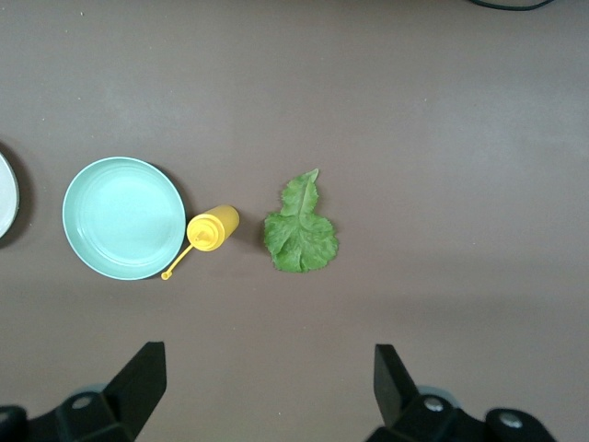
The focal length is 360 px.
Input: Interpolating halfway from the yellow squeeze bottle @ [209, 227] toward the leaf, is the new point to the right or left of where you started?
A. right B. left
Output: A.
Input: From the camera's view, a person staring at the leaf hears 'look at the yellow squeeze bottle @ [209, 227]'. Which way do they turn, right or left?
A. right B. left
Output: B.
